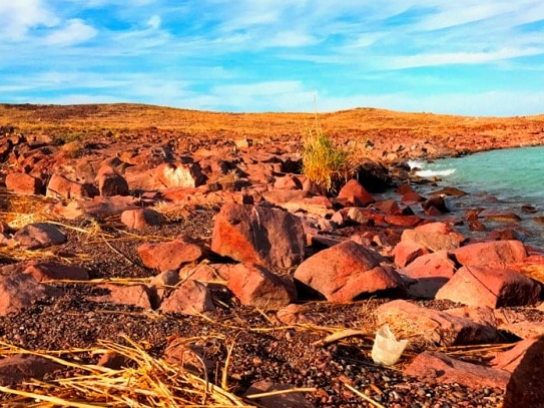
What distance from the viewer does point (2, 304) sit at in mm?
3278

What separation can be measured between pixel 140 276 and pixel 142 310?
1.00m

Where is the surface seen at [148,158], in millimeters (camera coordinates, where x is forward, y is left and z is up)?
(12038, 2546, 931)

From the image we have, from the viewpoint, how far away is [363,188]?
416 inches

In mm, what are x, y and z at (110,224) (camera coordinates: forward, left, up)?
(6246, 1733, -216)

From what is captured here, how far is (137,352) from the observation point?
262 cm

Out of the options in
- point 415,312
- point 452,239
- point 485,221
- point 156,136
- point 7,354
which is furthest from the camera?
point 156,136

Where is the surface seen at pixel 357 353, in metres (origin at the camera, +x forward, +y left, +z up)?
(2.91, -0.43, -0.75)

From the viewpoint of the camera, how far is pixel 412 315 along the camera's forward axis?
3.19 meters

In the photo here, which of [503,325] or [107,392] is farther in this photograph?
[503,325]

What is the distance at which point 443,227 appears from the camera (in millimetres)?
7474

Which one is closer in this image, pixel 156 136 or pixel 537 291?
pixel 537 291

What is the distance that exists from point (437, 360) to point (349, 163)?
9.53m

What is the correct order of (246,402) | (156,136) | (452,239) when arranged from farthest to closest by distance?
(156,136) > (452,239) > (246,402)

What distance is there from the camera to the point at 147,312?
11.0ft

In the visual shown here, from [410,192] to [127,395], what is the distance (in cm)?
1034

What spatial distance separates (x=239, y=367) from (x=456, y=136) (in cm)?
2951

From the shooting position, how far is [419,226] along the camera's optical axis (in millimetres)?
8348

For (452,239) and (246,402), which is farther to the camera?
(452,239)

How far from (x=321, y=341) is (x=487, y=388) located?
2.68ft

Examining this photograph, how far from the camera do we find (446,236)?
21.7 ft

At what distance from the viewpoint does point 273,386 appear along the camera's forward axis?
2357 millimetres

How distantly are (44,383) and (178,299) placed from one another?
123 centimetres
